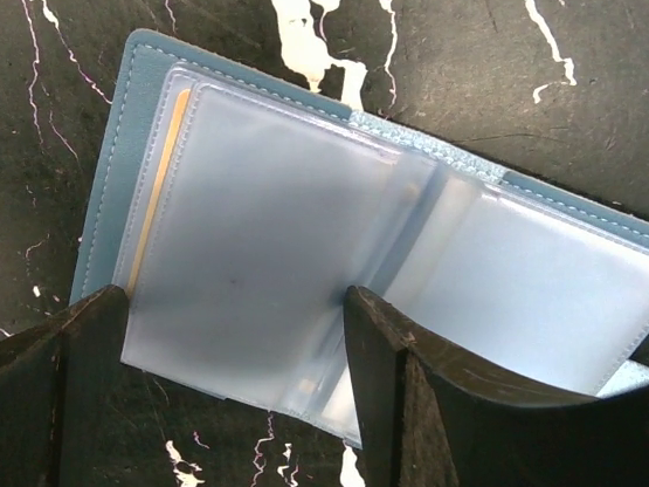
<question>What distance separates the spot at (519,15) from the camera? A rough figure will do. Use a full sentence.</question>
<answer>Relative to the camera, the spot at (519,15) sits at a depth of 0.12 m.</answer>
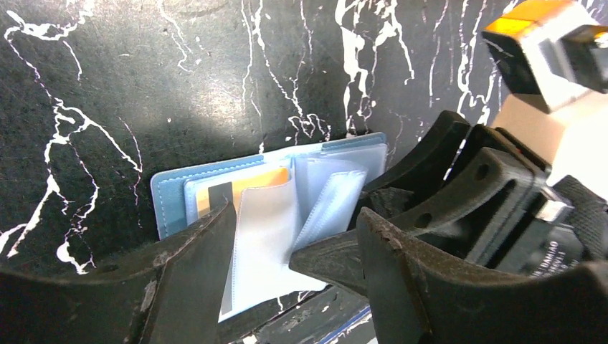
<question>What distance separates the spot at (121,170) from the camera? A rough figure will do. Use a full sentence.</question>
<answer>Relative to the camera, the spot at (121,170) sits at a depth of 0.14 m.</answer>
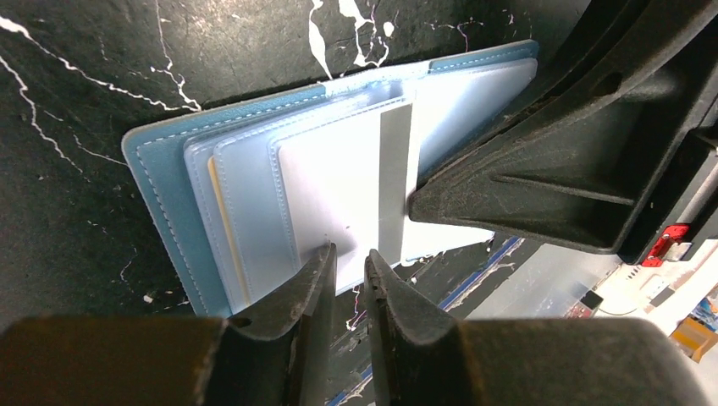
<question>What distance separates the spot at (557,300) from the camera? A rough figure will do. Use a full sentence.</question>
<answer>Relative to the camera, the spot at (557,300) sits at a depth of 0.54 m.</answer>
